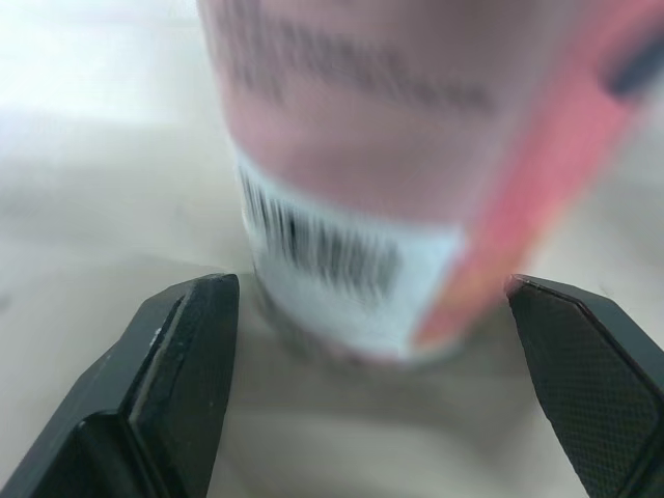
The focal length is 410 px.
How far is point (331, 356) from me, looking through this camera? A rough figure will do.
Around 85 millimeters.
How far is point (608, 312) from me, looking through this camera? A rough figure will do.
Around 72 millimeters.
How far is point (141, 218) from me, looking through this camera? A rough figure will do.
Around 109 millimeters.
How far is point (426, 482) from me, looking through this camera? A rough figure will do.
Around 78 millimeters.
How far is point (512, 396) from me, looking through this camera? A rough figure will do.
Around 87 millimeters.
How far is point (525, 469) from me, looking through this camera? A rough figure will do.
Around 80 millimeters.
